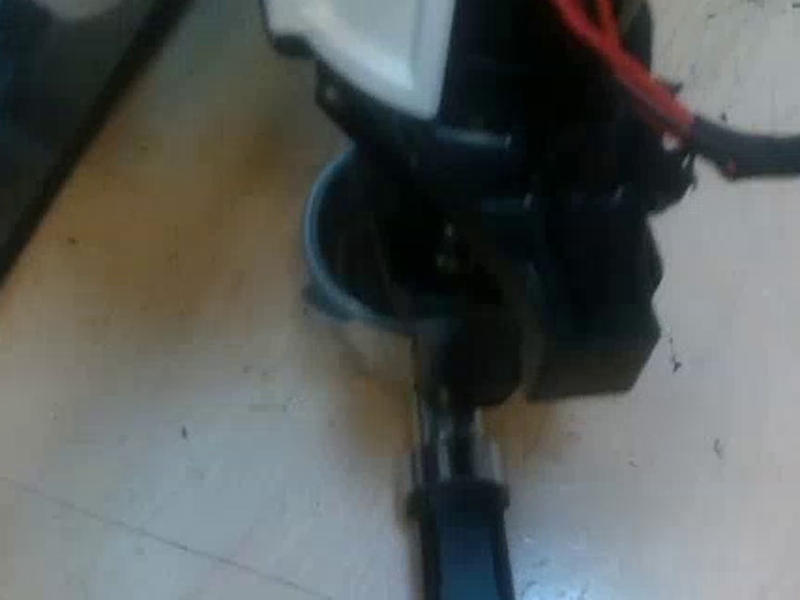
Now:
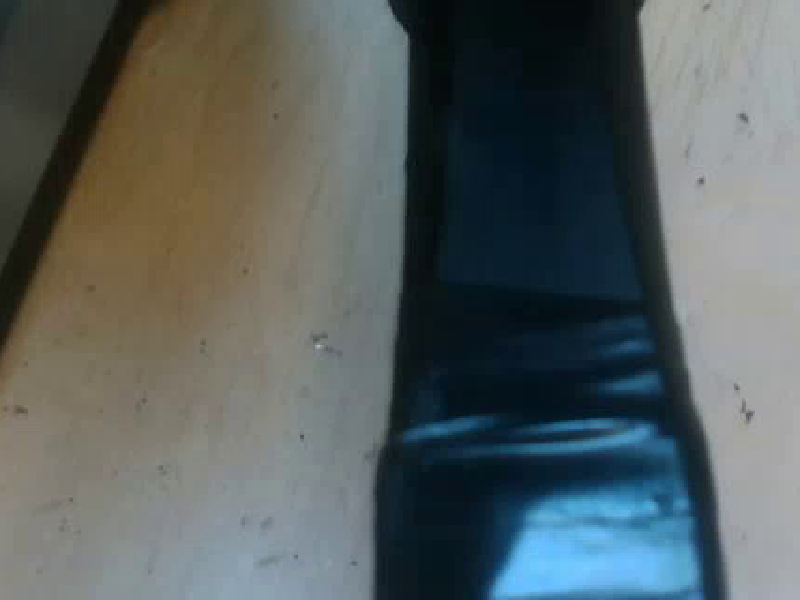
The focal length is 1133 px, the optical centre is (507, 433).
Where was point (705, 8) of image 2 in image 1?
[712, 16]
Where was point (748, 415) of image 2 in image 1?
[676, 365]
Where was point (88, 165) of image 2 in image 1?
[160, 43]
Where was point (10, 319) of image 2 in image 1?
[73, 163]
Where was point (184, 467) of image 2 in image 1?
[203, 317]
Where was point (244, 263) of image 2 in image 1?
[281, 155]
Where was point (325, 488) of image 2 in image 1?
[318, 357]
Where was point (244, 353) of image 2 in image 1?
[269, 231]
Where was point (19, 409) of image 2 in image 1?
[70, 241]
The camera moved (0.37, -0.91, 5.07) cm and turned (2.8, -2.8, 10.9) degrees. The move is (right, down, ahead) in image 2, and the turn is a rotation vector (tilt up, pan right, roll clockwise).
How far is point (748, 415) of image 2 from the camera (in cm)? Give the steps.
In image 1: (676, 365)
Lens distortion: small
Without the rotation = (676, 365) rotated by (-2.8, 2.8, -10.9) degrees = (721, 384)
Parallax in y = 384 - 415 = -31 px
Pixels from centre = 384 - 433 = -49 px
Depth = (focal length × move down - pixels from centre × move ahead) / parallax = (1133 × (-0.91) - (-49) × 5.07) / (-31) = (-1031.03 - (-248.43)) / (-31) = -782.6 / (-31) = 25.2 cm
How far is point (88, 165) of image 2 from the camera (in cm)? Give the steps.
In image 1: (160, 43)
Lens distortion: small
Without the rotation = (160, 43) rotated by (-2.8, 2.8, -10.9) degrees = (164, 174)
Parallax in x = 164 - 88 = 76 px
Pixels from centre = 164 - 507 = -343 px
Depth = (focal length × move right - pixels from centre × move ahead) / parallax = (1133 × 0.37 - (-343) × 5.07) / 76 = (419.21 - (-1739.01)) / 76 = 2158.22 / 76 = 28.4 cm
